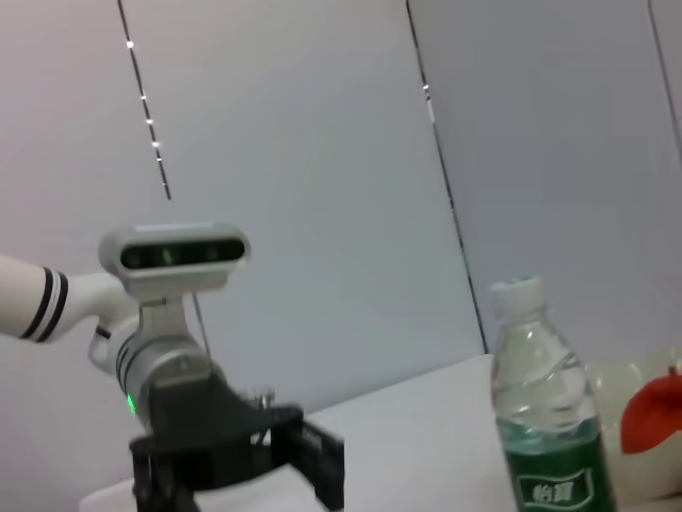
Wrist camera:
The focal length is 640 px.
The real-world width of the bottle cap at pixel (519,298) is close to 3.0 centimeters.
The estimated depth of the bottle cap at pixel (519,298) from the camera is 38.0 centimeters.
